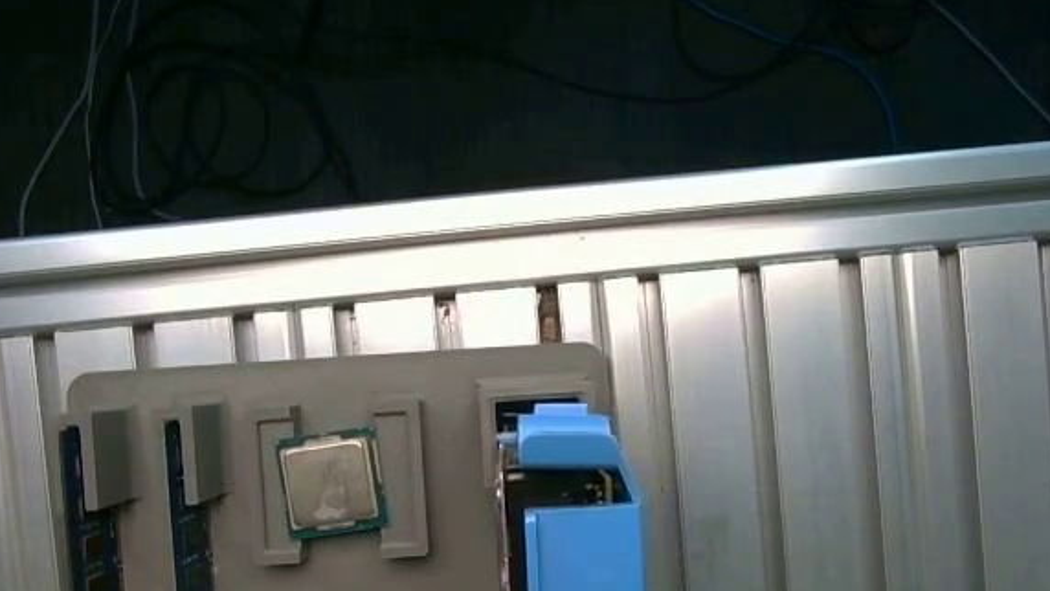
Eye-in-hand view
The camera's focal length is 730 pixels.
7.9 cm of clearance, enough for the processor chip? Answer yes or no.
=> Yes
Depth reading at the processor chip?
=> 26.5 cm
